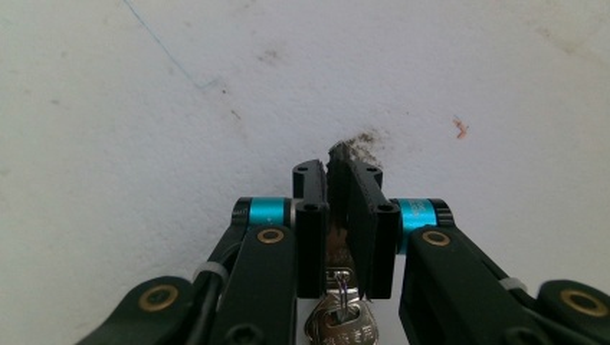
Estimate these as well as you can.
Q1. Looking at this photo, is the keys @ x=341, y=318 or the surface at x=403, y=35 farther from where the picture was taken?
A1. surface at x=403, y=35

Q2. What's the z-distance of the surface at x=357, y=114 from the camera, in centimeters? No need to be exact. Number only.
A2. 16

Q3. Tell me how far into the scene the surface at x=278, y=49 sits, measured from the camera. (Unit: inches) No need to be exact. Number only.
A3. 7

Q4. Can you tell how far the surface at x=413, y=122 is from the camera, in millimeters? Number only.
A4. 157

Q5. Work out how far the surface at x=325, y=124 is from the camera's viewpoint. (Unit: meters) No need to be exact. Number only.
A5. 0.15

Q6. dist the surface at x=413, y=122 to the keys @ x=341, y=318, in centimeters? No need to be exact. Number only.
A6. 10

